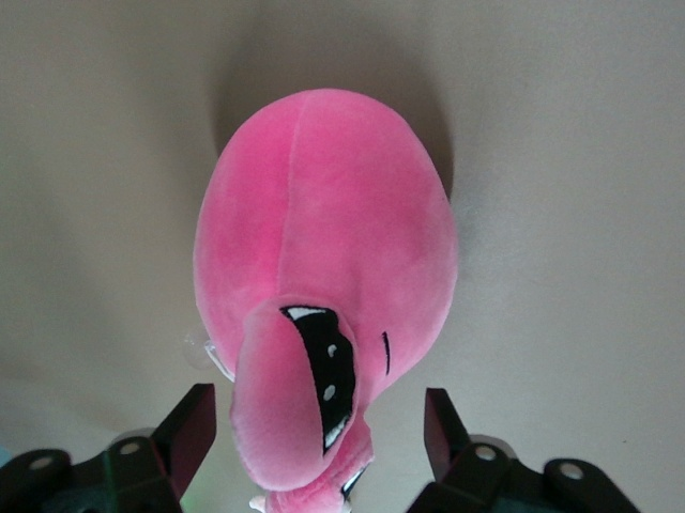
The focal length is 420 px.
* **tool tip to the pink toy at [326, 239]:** 7 centimetres
